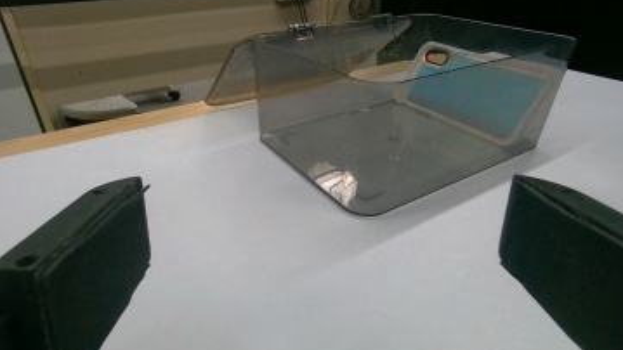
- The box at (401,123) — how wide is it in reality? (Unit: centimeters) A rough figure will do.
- Approx. 26 centimeters.
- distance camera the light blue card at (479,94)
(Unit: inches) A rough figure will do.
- Approx. 10 inches.
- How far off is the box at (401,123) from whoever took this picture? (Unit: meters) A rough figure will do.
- Approx. 0.23 meters.
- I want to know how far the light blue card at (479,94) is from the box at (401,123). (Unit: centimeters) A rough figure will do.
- Approx. 7 centimeters.
